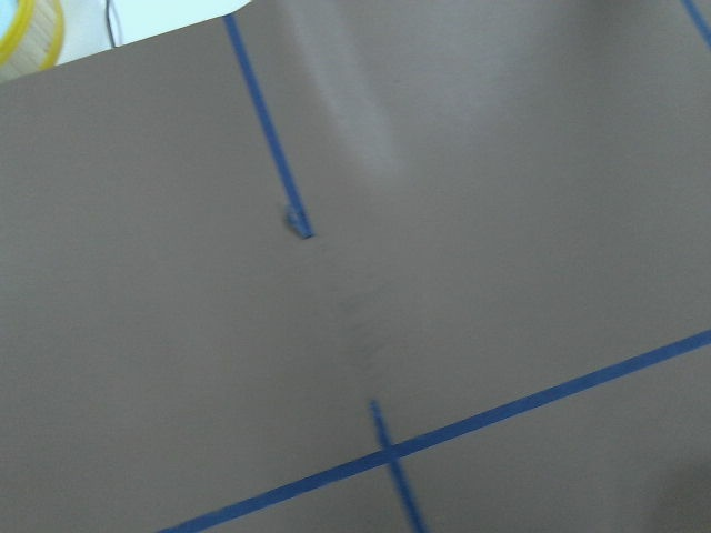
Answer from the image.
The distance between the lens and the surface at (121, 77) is 45.2cm.
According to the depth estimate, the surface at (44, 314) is 40.6cm from the camera.
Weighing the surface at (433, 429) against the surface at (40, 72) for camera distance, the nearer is the surface at (433, 429).
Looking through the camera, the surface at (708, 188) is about 41.9cm away.
